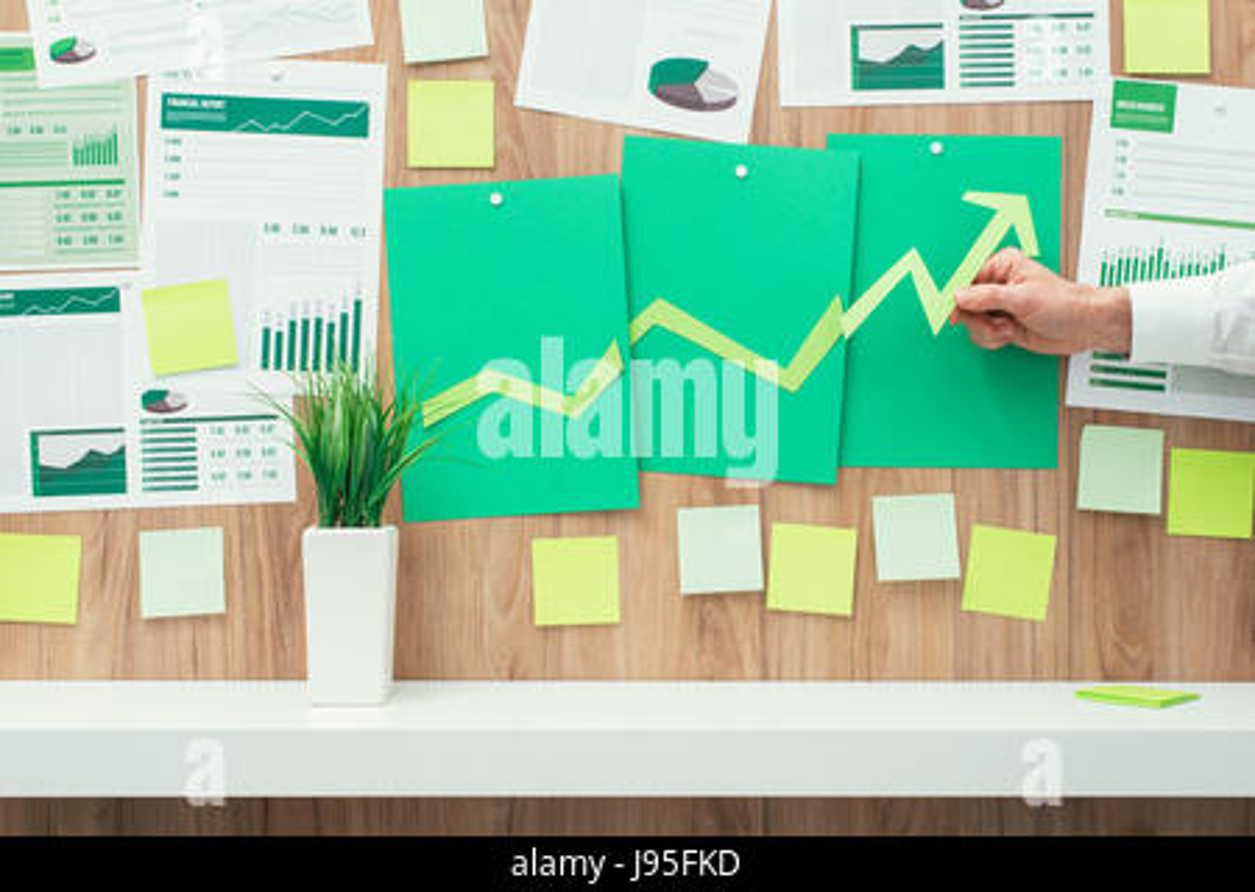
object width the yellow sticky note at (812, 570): 7 cm
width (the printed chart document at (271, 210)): 21 cm
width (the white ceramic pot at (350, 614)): 7 cm
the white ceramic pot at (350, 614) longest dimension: 14 cm
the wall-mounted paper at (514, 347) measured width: 20 cm
